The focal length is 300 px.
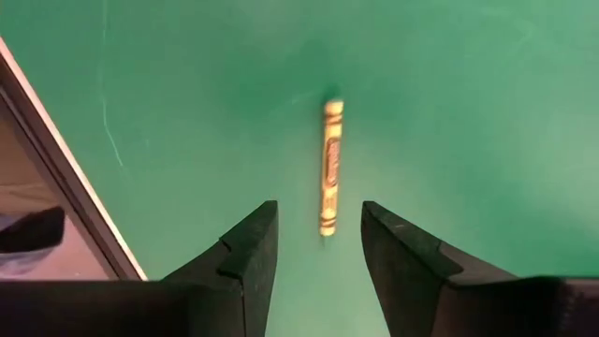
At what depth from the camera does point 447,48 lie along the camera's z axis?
15.1 centimetres

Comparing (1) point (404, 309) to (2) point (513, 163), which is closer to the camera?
(1) point (404, 309)

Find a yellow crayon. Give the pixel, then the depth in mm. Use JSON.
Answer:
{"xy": [329, 168], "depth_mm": 168}

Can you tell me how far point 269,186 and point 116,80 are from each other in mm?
99

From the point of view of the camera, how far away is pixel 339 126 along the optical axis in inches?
6.35

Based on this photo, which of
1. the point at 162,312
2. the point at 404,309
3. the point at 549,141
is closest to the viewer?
the point at 162,312

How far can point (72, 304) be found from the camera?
0.034 meters

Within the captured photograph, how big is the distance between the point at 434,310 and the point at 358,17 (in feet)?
0.433

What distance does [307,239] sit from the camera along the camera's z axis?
0.190 m

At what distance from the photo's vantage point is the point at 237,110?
164 mm

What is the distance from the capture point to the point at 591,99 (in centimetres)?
15.8

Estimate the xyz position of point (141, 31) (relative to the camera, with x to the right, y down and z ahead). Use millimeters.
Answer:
(-78, -67, 151)

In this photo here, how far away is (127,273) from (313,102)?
0.166 metres

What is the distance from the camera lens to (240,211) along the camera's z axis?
0.184m

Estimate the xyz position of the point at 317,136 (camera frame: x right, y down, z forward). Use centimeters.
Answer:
(1.1, -1.6, 16.8)

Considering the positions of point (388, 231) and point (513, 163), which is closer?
point (388, 231)

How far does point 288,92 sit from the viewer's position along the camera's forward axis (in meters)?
0.160

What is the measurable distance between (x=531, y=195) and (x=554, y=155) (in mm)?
25
